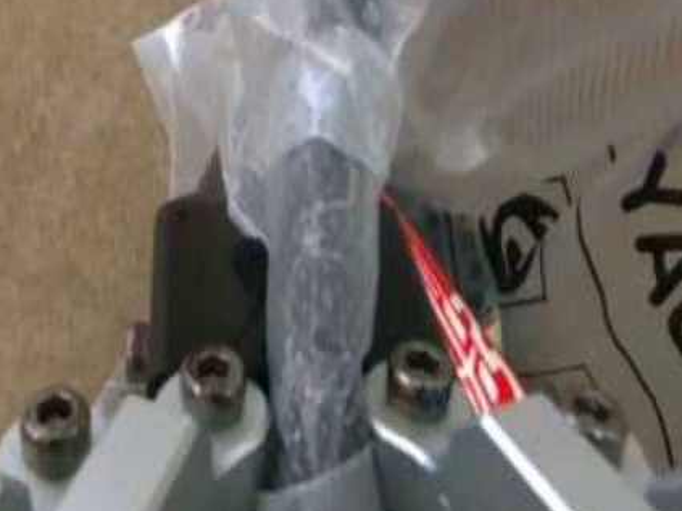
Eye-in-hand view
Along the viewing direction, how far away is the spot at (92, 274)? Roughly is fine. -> 432 mm
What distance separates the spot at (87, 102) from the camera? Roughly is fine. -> 467 mm
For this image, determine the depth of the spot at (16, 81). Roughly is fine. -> 457 mm
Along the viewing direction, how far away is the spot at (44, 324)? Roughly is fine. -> 414 mm
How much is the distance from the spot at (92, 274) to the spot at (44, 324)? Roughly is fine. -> 35 mm
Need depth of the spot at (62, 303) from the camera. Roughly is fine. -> 421 mm
